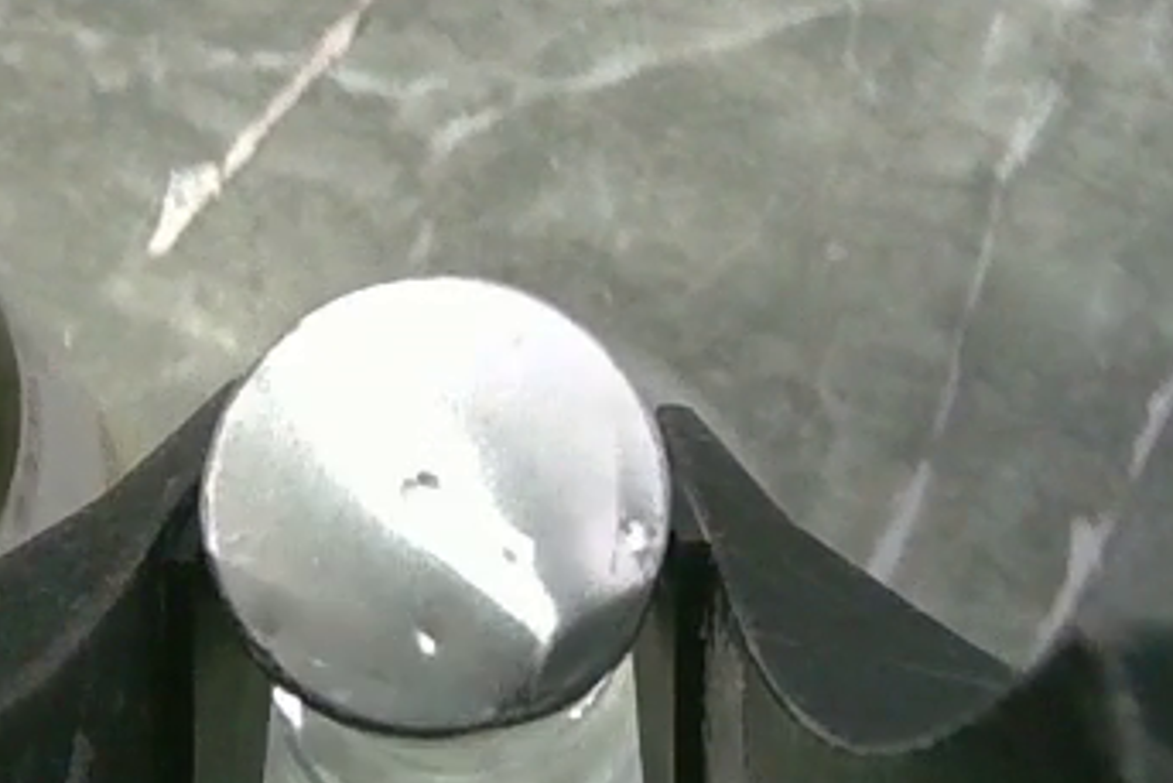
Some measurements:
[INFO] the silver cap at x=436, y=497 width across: 3.3 centimeters
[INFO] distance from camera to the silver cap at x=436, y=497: 10.8 centimeters
